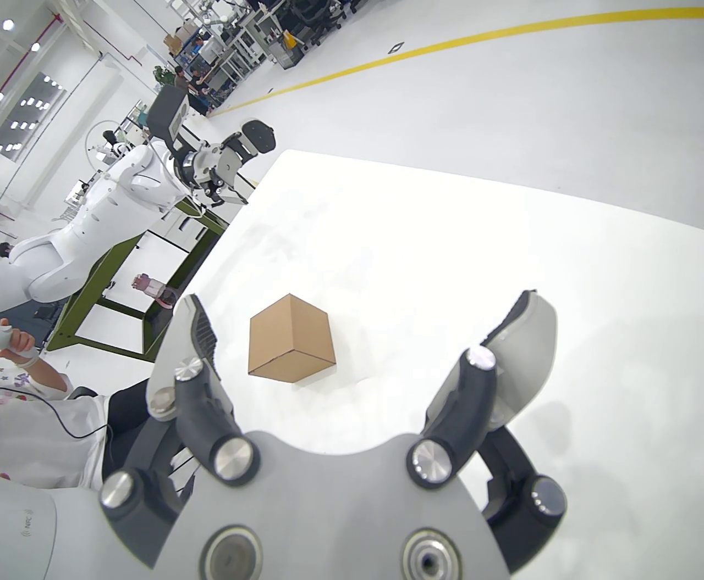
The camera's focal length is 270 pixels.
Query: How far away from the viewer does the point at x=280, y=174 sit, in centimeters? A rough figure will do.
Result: 72 cm
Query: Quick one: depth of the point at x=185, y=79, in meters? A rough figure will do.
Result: 4.17 m
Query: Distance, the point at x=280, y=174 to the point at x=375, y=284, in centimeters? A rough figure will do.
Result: 51 cm
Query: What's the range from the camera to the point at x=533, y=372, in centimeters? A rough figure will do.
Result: 8 cm
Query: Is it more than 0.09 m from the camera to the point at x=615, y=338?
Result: Yes
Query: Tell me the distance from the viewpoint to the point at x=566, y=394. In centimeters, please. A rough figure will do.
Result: 20 cm
